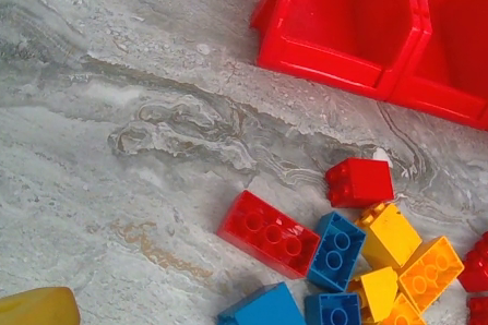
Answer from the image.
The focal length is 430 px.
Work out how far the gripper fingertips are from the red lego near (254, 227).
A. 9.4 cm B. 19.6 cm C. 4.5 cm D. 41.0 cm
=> B.
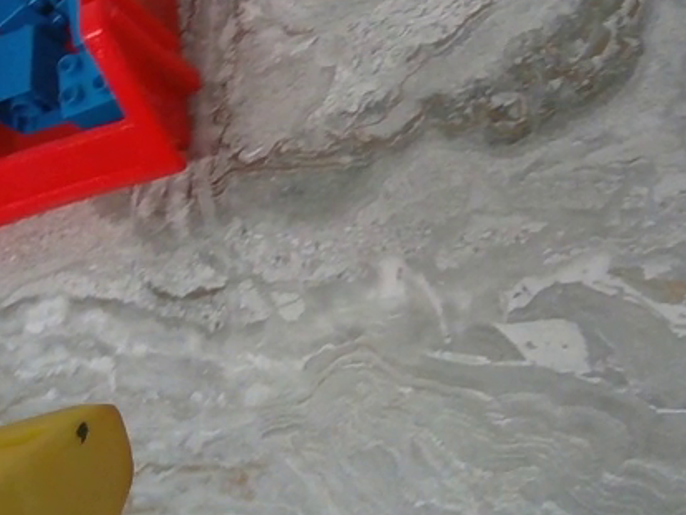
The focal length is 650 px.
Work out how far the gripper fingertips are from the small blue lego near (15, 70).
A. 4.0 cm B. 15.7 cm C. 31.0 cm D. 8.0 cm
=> C.
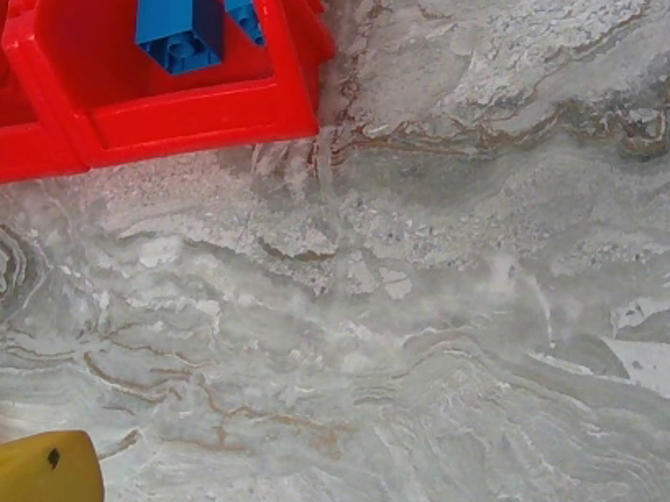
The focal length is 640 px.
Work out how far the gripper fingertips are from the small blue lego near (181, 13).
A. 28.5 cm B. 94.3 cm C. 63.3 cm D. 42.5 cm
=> A.
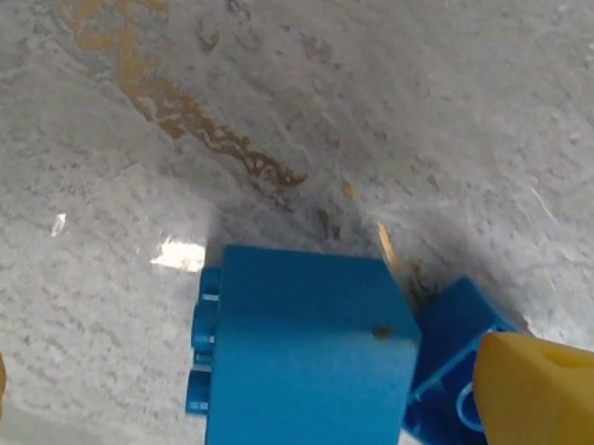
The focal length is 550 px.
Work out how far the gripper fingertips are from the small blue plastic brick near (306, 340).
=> 1.6 cm.
